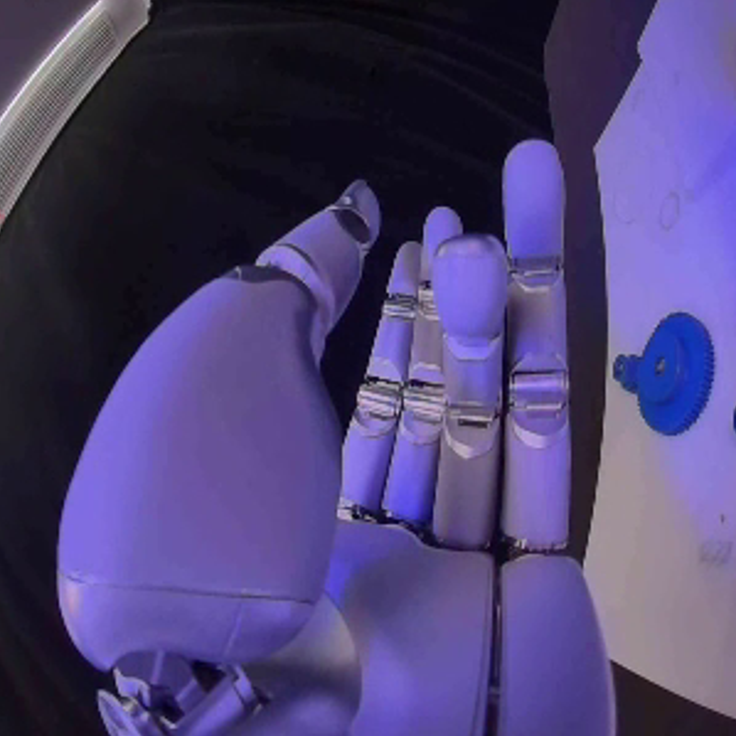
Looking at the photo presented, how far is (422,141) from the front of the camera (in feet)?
2.373

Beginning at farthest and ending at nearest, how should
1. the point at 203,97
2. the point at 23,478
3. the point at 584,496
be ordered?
1. the point at 203,97
2. the point at 23,478
3. the point at 584,496

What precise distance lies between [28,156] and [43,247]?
0.358 metres

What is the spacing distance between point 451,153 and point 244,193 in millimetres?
496

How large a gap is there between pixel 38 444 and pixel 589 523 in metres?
1.050

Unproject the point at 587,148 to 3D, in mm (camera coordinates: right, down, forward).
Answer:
(287, -209, 342)

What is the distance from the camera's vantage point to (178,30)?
81.3 cm

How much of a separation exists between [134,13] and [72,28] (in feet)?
0.880

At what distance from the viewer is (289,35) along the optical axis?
31.03 inches

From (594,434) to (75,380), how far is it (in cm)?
96.1

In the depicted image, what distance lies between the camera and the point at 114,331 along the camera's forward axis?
24.62 inches

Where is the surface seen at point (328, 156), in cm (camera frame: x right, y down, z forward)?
(-8.4, -39.3, 70.8)

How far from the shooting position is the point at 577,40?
0.363 m

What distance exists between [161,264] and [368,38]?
0.776m

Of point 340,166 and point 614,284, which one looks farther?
point 340,166

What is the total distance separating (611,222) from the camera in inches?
11.35

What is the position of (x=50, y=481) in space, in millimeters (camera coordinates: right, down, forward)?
(-746, 247, 554)

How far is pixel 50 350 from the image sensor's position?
0.605 m

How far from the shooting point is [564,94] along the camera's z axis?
400 millimetres

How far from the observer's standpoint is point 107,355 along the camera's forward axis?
61.6 centimetres

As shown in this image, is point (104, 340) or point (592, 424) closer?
point (592, 424)

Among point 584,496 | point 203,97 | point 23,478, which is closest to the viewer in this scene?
point 584,496

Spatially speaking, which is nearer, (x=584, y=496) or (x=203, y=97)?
(x=584, y=496)
